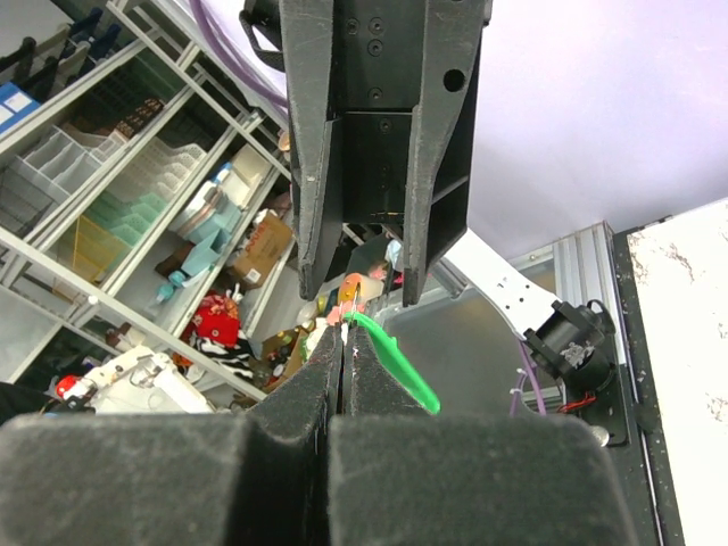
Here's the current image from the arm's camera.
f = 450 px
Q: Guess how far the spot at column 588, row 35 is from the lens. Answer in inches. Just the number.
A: 22.1
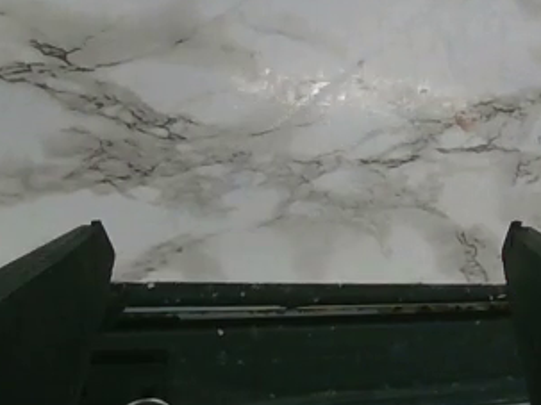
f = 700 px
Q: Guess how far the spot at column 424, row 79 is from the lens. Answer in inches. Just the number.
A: 12.6
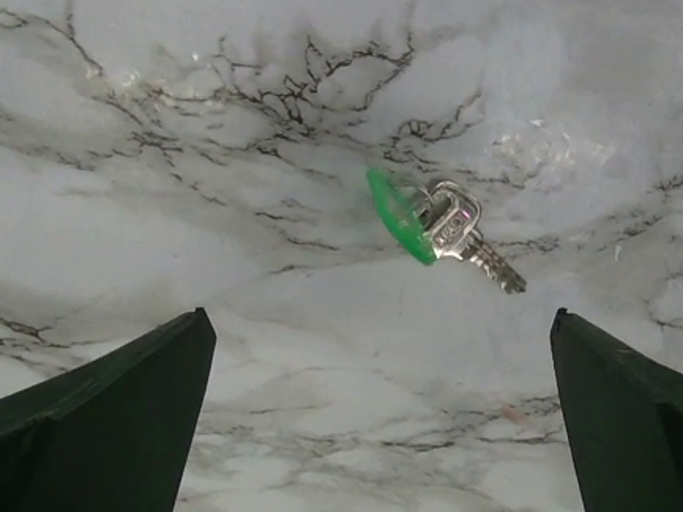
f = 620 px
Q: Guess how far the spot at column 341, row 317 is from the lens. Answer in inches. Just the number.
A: 8.9
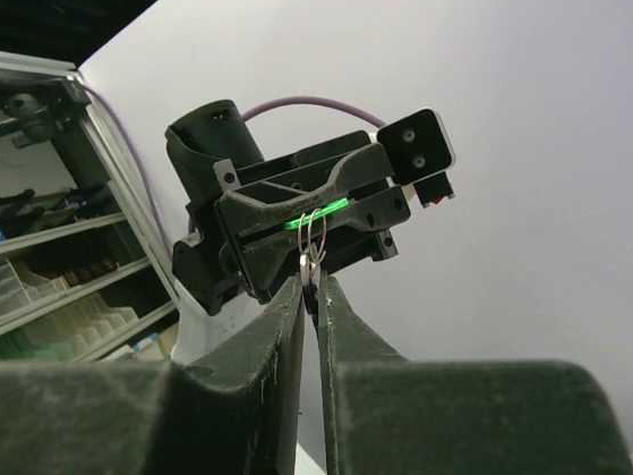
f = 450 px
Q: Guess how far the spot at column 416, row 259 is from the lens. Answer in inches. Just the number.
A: 26.3
